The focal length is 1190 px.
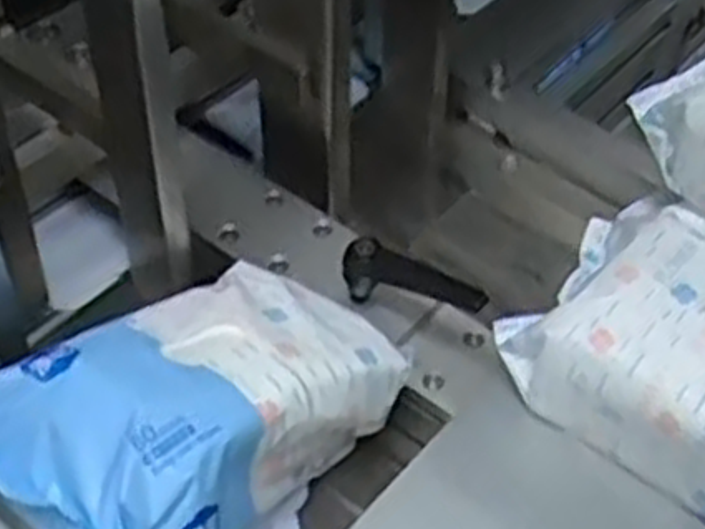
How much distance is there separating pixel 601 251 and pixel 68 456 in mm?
246

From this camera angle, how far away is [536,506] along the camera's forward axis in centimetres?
50.4

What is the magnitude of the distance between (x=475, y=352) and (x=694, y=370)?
12.1 cm

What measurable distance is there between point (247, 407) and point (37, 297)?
0.596 ft

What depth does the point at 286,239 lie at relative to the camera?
590 mm

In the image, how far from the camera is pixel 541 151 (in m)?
0.691

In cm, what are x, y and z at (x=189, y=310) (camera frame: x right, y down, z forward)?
(-6.6, 1.9, 50.2)

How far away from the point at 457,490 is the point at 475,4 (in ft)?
1.300

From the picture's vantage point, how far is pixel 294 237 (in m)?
0.592

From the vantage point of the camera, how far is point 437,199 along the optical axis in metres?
0.711

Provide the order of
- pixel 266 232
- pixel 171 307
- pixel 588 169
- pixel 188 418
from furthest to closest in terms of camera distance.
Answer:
pixel 588 169
pixel 266 232
pixel 171 307
pixel 188 418

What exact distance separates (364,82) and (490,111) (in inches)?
3.40

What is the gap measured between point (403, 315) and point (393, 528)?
0.351 ft

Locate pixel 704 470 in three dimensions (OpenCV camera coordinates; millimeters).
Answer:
(141, 83, 472)

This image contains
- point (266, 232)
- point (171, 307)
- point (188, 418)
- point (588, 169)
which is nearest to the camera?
point (188, 418)

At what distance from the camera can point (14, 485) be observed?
0.451m

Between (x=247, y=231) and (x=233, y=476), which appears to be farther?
(x=247, y=231)

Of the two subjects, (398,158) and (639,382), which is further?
(398,158)

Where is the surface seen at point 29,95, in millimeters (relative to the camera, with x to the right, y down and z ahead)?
(-149, -79, 571)

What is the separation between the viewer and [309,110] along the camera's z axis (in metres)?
0.594

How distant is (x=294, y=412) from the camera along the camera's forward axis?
0.473 metres

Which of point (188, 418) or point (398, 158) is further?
point (398, 158)

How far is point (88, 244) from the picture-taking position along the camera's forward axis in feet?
2.120
